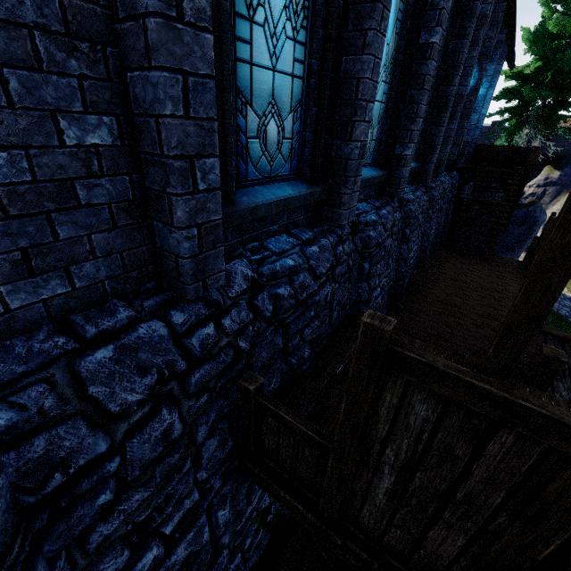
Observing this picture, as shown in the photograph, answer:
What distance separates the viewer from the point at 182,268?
91.3 inches

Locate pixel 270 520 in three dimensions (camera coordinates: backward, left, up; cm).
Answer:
(-400, 21, -329)

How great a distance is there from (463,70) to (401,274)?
6813 millimetres

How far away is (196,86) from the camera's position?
73.8 inches

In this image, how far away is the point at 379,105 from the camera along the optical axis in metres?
5.44

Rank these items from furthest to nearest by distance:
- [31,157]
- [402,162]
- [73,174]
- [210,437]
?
[402,162] → [210,437] → [73,174] → [31,157]

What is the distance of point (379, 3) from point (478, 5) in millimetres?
6289

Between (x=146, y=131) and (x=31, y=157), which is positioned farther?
(x=146, y=131)

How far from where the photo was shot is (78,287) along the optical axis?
209 centimetres

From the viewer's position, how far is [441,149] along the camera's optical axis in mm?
10062

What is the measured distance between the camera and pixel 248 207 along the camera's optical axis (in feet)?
9.98

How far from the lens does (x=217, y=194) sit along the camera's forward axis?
7.57 feet

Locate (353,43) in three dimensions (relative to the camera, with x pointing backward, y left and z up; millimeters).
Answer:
(-3617, -865, 3069)

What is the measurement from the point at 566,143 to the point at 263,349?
41.7 metres

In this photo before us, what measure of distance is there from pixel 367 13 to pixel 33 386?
16.1ft

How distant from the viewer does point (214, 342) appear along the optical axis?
103 inches

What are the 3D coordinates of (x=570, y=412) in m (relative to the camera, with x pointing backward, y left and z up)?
(-1.22, -1.22, -0.54)

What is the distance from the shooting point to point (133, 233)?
2291mm

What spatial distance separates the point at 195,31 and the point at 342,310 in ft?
14.5

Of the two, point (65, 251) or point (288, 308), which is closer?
point (65, 251)

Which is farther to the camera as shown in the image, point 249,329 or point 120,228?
point 249,329

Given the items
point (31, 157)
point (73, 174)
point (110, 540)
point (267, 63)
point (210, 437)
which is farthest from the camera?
point (267, 63)

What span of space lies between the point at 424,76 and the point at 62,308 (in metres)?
7.14
